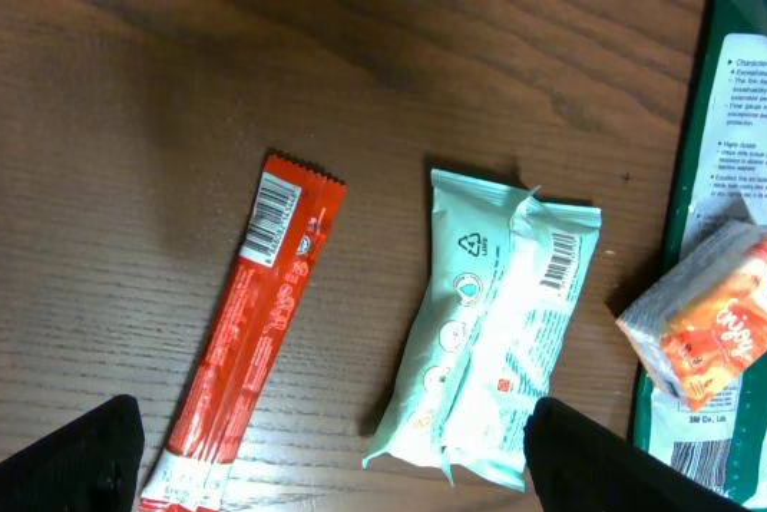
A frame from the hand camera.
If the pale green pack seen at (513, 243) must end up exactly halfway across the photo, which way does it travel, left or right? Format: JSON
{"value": "left"}
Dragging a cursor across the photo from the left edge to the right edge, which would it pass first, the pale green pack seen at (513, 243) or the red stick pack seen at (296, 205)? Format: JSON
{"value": "the red stick pack"}
